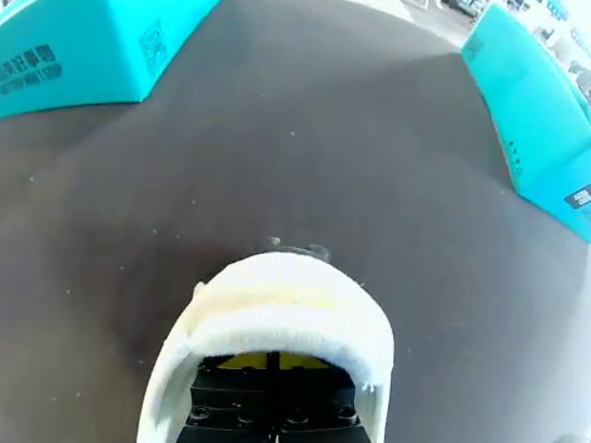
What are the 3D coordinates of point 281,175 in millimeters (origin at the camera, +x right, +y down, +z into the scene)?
(-10, -33, 187)

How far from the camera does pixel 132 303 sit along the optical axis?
140mm

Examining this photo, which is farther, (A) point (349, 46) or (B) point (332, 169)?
(A) point (349, 46)

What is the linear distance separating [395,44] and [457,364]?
385 mm

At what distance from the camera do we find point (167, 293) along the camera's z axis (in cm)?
14.7

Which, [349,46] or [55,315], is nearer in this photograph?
[55,315]

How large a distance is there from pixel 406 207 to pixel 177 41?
10.87 inches

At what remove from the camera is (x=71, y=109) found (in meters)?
0.183

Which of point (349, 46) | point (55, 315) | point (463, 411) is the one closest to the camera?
point (55, 315)

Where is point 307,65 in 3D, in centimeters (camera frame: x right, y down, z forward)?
(1.5, -16.1, 23.8)

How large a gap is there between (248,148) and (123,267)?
12.4cm

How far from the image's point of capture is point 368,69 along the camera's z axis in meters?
0.253

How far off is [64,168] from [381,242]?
10.65 inches

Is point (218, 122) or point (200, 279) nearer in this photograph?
point (200, 279)

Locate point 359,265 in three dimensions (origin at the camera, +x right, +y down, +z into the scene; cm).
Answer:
(4.4, 3.0, 17.4)

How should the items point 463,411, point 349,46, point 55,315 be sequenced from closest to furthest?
1. point 55,315
2. point 463,411
3. point 349,46

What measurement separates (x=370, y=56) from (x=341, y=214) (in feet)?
0.716

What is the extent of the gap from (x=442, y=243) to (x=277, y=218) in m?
0.135

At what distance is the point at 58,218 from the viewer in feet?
0.483

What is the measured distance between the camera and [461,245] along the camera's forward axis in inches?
7.70

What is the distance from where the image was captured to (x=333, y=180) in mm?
193

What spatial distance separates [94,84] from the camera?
0.533ft

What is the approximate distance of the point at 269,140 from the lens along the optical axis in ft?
0.645
